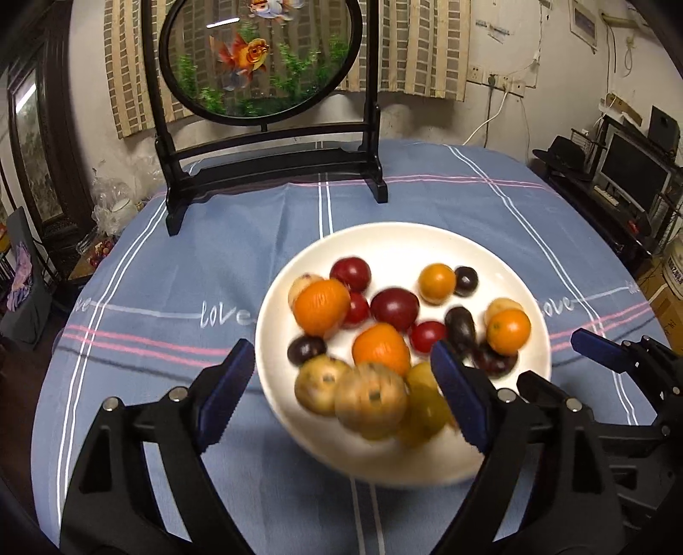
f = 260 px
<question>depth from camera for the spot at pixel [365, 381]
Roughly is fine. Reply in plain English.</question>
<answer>About 14 centimeters.</answer>
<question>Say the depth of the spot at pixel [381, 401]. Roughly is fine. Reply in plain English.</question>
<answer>The depth is 13 centimeters.</answer>
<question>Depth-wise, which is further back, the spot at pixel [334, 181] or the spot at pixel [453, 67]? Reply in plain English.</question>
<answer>The spot at pixel [453, 67] is further away.</answer>
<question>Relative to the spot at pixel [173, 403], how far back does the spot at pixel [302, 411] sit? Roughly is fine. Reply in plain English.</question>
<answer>The spot at pixel [302, 411] is 10 centimeters farther back.</answer>
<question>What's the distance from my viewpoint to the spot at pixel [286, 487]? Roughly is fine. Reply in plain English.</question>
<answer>13 centimeters or so.</answer>
